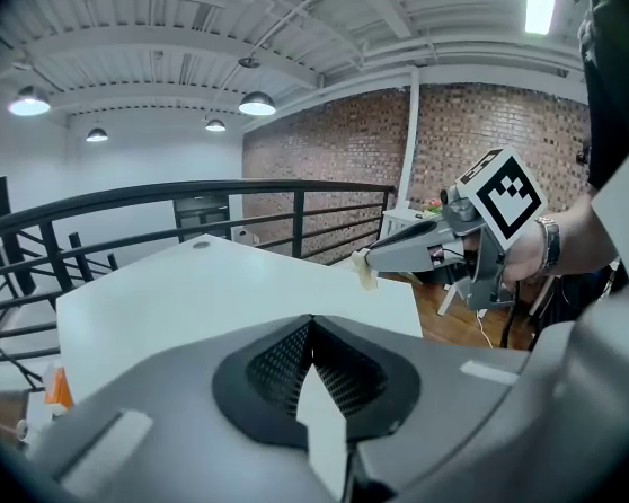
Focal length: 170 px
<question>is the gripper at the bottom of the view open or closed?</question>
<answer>mostly closed</answer>
<question>Kindly provide the distance between pixel 224,153 and the small cream tissue scrap located at 366,274. Give it in feet. Roughly is fine. Don't use digits.</question>
<answer>Nineteen feet</answer>
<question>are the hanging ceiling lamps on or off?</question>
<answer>switched on</answer>
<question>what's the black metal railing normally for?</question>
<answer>keeping people from falling</answer>
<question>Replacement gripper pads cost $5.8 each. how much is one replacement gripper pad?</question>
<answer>One replacement pad costs $5.8.</answer>
<question>Which object has the greater depth, pixel 362,294 or pixel 308,166?</question>
<answer>Pixel 308,166</answer>
